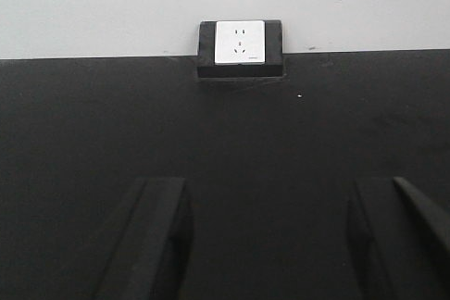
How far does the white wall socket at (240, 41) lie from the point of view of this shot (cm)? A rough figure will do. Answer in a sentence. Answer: The camera sees the white wall socket at (240, 41) at a depth of 78 cm.
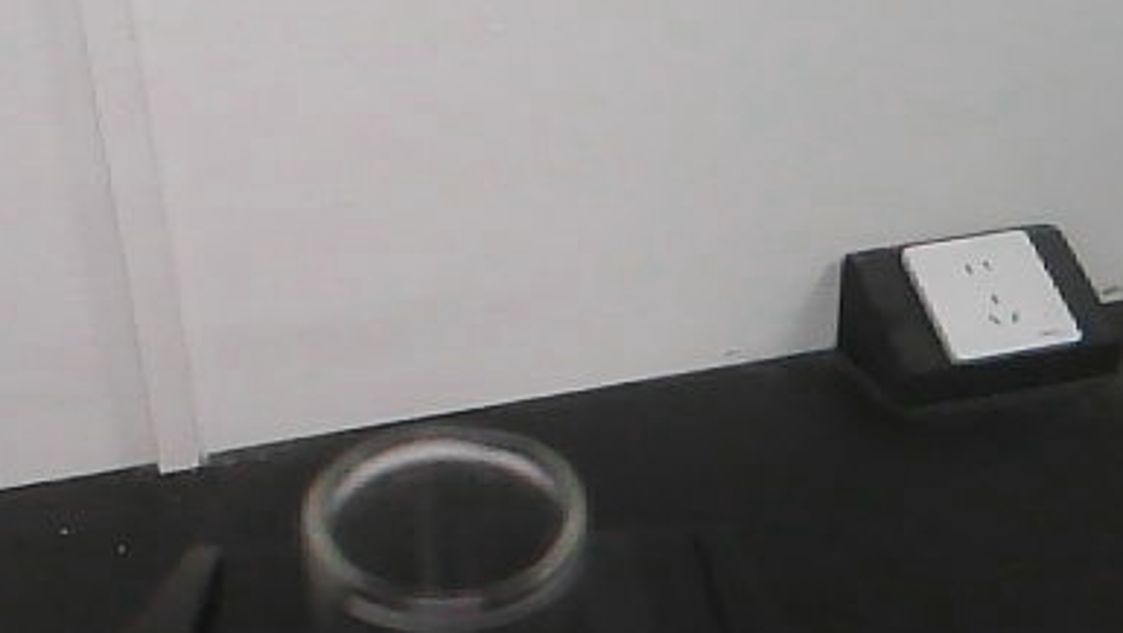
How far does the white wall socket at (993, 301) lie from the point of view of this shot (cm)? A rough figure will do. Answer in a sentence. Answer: The camera sees the white wall socket at (993, 301) at a depth of 89 cm.
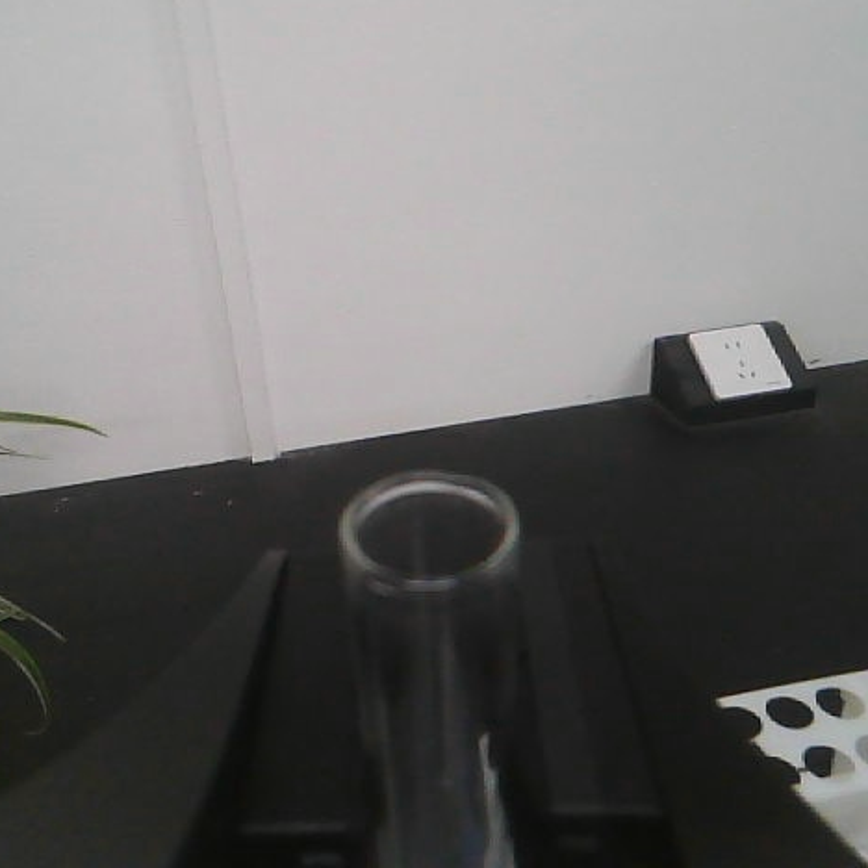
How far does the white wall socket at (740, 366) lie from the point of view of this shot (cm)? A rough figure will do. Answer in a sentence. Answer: The camera sees the white wall socket at (740, 366) at a depth of 96 cm.
